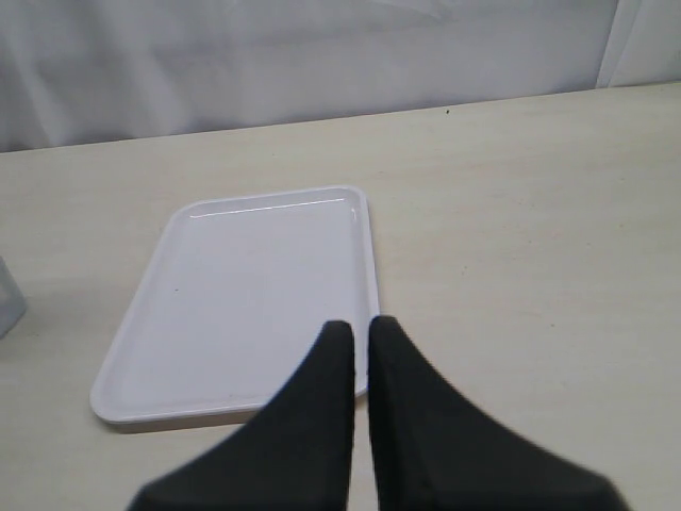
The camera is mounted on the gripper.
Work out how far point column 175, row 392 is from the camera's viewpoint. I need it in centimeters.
The depth is 34.0 centimeters.
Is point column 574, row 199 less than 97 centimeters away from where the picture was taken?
Yep.
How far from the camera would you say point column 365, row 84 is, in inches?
About 27.1 inches from the camera.
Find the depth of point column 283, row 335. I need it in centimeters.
Maybe 36.9 centimeters.
